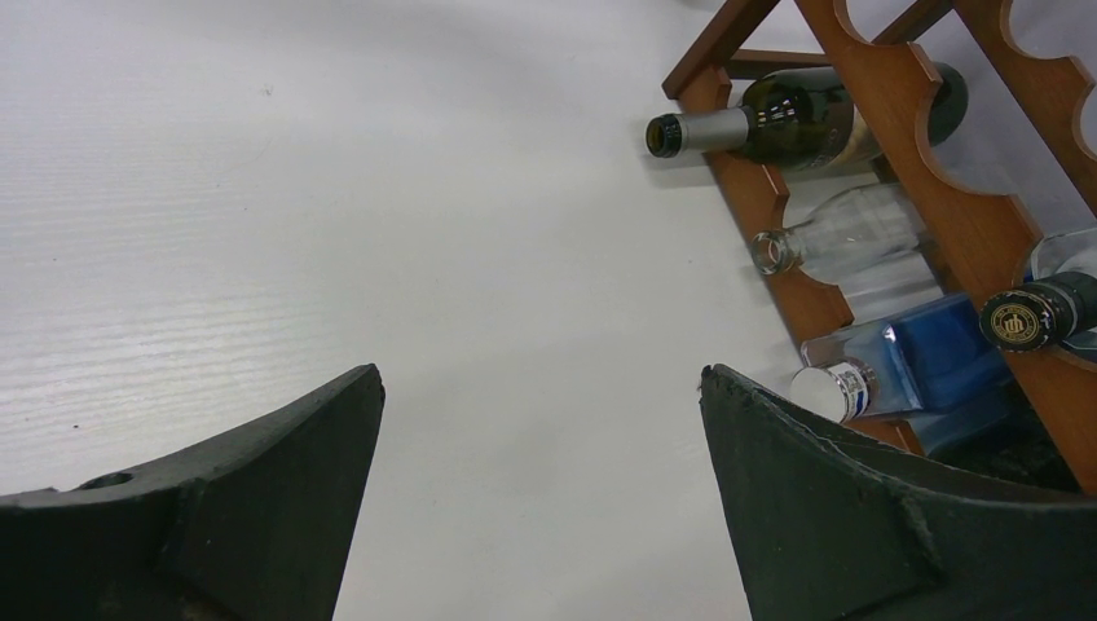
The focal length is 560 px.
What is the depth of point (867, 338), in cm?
30.5
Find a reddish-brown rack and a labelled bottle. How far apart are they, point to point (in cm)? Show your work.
Reddish-brown rack: pixel (985, 232), depth ≈ 27.9 cm
Labelled bottle: pixel (912, 362), depth ≈ 29.4 cm
Difference in the image plane ≈ 7.2 cm
Depth difference = 29.4 − 27.9 = 1.5 cm
Straight-line distance = √(difference in the image plane² + depth difference²) = √(7.2² + 1.5²) = 7.4 cm
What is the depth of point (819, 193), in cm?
43.5
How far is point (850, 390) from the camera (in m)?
0.29
